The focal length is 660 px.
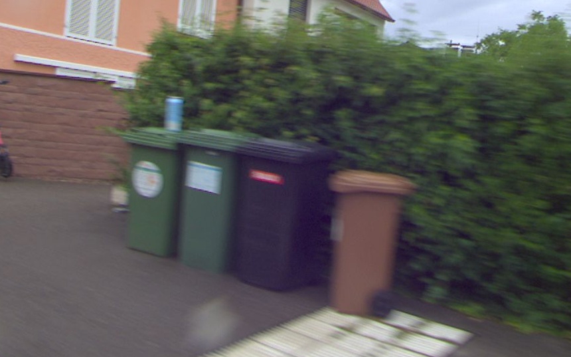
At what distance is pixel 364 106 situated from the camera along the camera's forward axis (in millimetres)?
5284

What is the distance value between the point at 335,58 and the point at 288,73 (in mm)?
509

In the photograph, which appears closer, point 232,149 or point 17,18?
point 232,149

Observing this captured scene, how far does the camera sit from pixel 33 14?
13424 mm

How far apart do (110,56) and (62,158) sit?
6210mm

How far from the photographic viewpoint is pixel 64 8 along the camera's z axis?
45.8 feet

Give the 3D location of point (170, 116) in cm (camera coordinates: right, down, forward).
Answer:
(-100, -53, 586)

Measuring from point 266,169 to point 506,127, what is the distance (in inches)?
69.7

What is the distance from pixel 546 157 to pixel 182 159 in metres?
2.82

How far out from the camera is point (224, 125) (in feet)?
19.4

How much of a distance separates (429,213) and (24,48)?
10.8m

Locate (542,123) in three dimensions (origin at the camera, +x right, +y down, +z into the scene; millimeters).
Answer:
(1768, -358, 4359)

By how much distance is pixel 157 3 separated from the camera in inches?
638

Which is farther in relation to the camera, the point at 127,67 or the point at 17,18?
the point at 127,67

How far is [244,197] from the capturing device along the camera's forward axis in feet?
17.1

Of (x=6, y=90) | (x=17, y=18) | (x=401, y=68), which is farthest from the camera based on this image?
(x=17, y=18)

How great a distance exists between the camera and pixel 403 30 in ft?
17.2

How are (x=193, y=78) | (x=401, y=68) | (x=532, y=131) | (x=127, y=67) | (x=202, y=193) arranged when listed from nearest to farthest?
(x=532, y=131), (x=401, y=68), (x=202, y=193), (x=193, y=78), (x=127, y=67)

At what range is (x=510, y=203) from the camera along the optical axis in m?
4.67

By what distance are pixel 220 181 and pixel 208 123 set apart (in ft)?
3.10

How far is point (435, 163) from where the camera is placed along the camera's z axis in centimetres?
482

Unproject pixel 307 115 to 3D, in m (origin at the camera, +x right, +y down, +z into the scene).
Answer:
(0.20, -0.52, 5.50)
